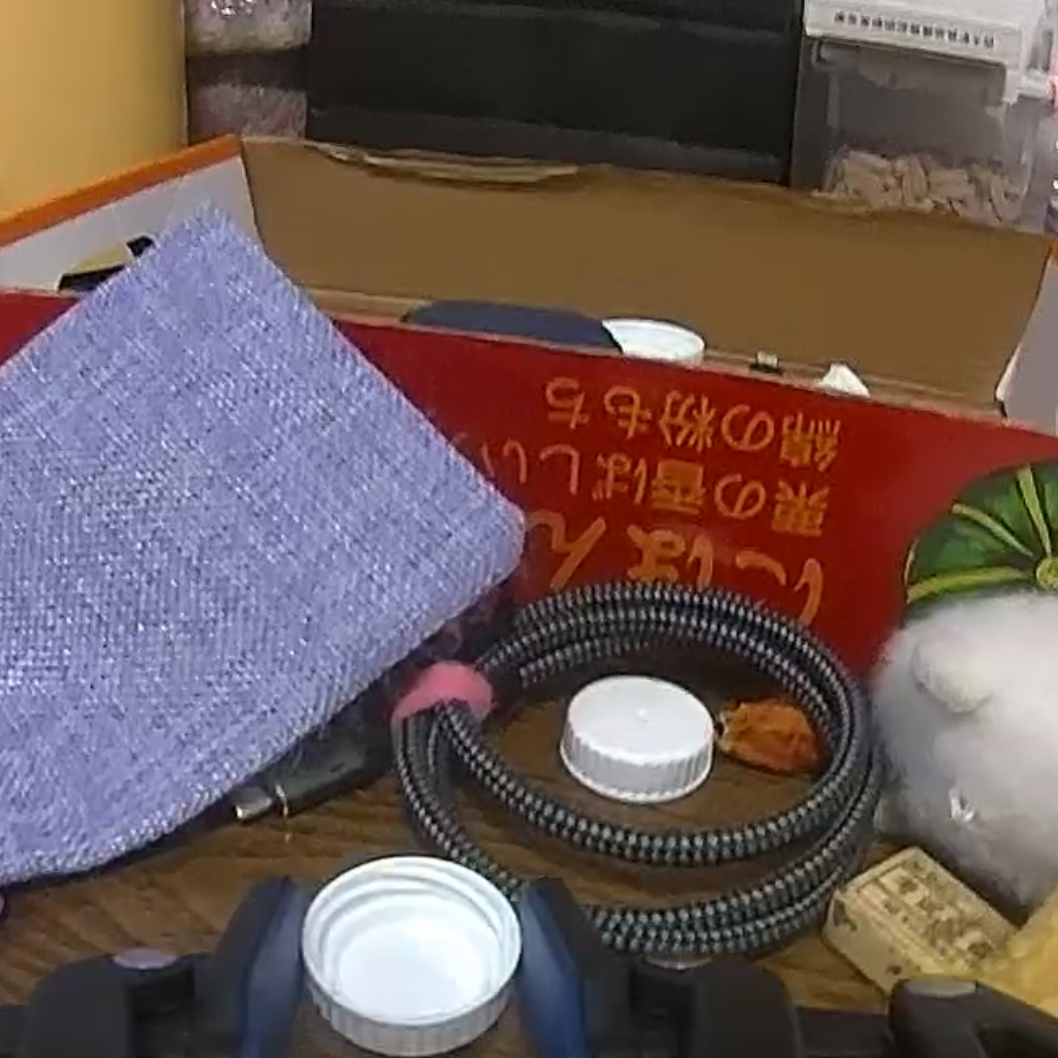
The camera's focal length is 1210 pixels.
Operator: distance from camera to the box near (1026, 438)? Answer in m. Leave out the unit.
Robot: 0.208
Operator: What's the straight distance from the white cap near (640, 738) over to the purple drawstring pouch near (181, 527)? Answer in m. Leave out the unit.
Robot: 0.094
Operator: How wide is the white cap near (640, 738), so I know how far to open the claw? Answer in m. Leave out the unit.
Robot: 0.029
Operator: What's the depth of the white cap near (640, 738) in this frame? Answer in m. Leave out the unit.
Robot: 0.224
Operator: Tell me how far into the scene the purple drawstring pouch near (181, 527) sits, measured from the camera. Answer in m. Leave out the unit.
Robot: 0.218
